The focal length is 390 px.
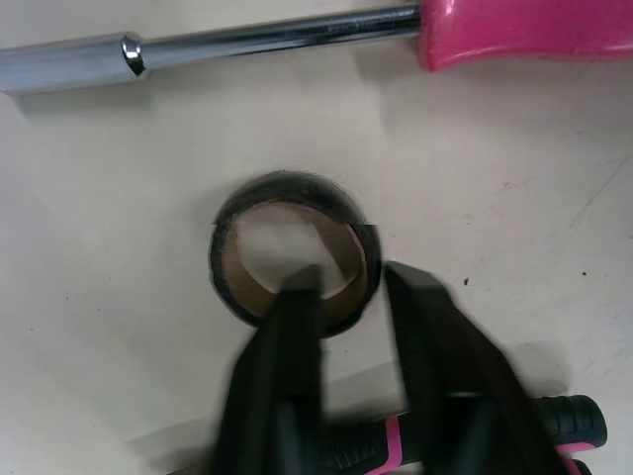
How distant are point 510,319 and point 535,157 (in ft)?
0.156

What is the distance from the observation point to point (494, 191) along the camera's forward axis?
0.092 m

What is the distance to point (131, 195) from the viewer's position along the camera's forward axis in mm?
94

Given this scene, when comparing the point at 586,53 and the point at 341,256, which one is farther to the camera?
the point at 341,256

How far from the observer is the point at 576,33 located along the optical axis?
0.066m

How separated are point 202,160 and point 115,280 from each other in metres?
0.045

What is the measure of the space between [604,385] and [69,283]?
163 millimetres

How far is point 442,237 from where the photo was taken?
3.89 inches

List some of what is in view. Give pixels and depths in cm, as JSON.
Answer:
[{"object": "screwdriver shaft", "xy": [248, 50], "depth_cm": 7.1}, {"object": "black tape roll", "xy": [288, 189], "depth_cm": 8.2}]

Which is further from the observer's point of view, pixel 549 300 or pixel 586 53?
pixel 549 300

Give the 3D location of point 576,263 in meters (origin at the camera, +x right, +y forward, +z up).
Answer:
(0.067, 0.100, -0.007)

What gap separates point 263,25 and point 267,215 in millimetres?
41

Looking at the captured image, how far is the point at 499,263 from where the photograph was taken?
102 mm

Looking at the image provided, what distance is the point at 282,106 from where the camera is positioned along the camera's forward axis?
8.4cm

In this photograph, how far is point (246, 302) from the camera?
0.097m

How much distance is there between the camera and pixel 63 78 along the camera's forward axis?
0.244 feet

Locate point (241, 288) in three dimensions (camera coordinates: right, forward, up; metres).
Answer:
(-0.019, 0.097, -0.013)
